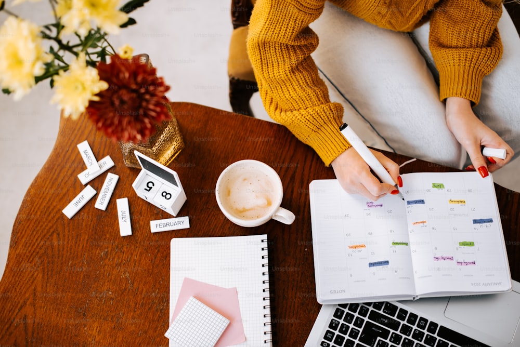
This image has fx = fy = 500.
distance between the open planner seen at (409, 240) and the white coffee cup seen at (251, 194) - 22.3 centimetres
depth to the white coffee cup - 68.1 centimetres
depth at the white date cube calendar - 69.0 centimetres
